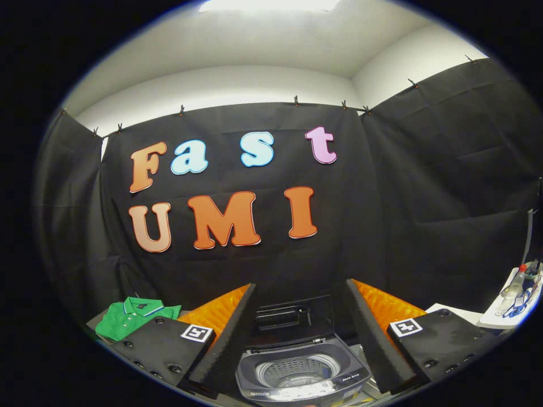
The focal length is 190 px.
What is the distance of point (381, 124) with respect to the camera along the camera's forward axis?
44.34 inches

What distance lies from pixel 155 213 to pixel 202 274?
0.50 m

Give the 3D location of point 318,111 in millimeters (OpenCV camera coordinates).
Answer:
(337, -835, 1247)

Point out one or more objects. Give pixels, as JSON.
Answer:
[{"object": "drum", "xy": [297, 371]}, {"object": "white tray", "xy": [499, 322]}]

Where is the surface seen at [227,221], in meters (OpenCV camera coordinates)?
(-0.243, 0.108, 0.984)

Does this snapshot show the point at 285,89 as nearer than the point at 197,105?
No

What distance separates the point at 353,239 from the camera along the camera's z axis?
39.93 inches

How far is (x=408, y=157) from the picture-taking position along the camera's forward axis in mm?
907

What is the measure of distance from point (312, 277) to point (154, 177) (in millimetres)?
1207

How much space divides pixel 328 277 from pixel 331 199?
0.54 metres

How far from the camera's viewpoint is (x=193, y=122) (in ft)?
3.68

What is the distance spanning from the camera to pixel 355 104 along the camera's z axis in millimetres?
1478

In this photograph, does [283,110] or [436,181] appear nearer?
[436,181]

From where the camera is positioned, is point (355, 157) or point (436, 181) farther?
point (355, 157)

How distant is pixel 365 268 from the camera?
0.98 metres

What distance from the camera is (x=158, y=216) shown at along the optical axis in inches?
38.34

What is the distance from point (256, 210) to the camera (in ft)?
3.29

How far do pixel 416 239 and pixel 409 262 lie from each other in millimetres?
172
